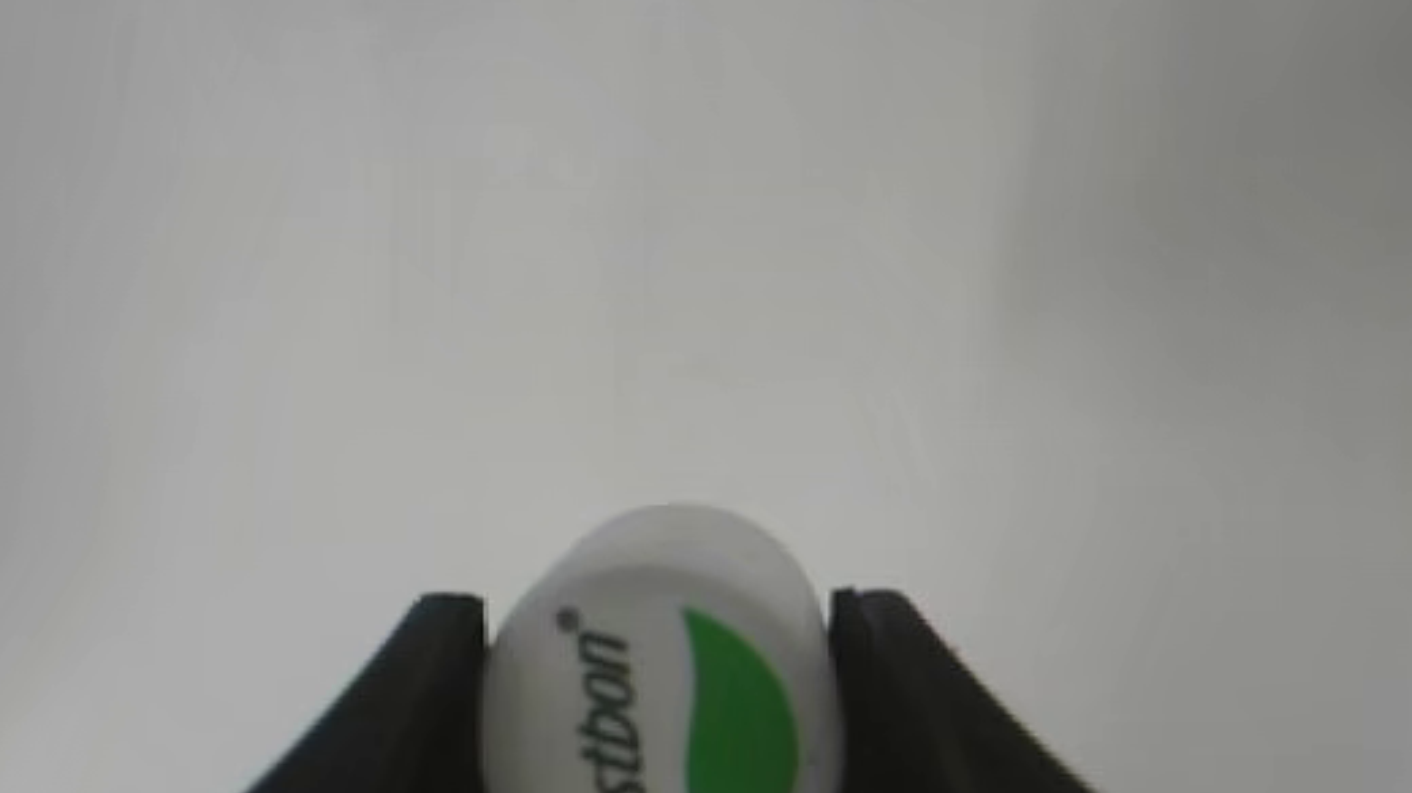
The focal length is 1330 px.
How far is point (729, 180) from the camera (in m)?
0.18
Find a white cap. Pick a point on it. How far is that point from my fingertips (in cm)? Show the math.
Where the fingertips would meet: pixel (663, 691), depth ≈ 12.1 cm
White cap: pixel (658, 691), depth ≈ 10.0 cm
Forward = object depth − fingertip depth = 10.0 − 12.1 = -2.1 cm
Right of the fingertips ≈ 0.0 cm
Down from the fingertips ≈ -0.4 cm
Straight-line distance = √(forward² + right² + down²) = √((-2.1)² + 0.0² + (-0.4)²) = 2.1 cm
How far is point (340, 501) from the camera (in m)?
0.20
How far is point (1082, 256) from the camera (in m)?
0.18
